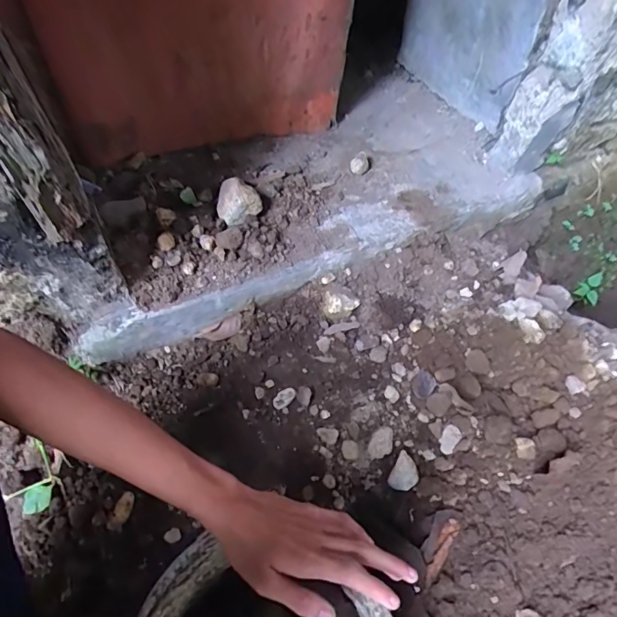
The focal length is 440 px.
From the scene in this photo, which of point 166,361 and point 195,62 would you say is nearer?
point 166,361

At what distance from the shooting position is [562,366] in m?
0.67

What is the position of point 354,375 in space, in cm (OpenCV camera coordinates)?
(7.1, 10.4, 67.8)

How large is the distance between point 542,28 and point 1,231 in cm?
87.0

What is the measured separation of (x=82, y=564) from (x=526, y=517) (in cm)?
56.9

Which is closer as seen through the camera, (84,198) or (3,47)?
(3,47)

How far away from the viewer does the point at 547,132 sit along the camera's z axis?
768 mm

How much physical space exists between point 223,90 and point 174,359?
2.223 feet

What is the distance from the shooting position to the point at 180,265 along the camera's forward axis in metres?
0.67

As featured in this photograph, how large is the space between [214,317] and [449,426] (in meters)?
0.39

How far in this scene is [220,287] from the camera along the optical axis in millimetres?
664

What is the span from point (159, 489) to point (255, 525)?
0.09 meters

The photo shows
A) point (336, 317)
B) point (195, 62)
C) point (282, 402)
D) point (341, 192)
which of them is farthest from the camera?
point (195, 62)

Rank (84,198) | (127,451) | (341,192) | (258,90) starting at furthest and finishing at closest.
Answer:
1. (258,90)
2. (341,192)
3. (84,198)
4. (127,451)

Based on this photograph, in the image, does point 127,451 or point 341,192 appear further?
point 341,192

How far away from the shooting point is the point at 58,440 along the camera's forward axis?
1.136 feet

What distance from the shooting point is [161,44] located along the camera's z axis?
80.2 cm

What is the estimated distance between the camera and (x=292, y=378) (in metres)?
0.68

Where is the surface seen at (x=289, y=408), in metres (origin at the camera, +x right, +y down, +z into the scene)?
(-0.028, 0.147, 0.642)

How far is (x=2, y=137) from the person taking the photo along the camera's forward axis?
41.4 centimetres

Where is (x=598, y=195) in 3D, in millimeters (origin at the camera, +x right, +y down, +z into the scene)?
(616, -239, 928)

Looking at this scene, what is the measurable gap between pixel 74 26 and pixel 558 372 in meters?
0.91

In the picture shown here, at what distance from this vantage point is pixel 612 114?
84.1 centimetres
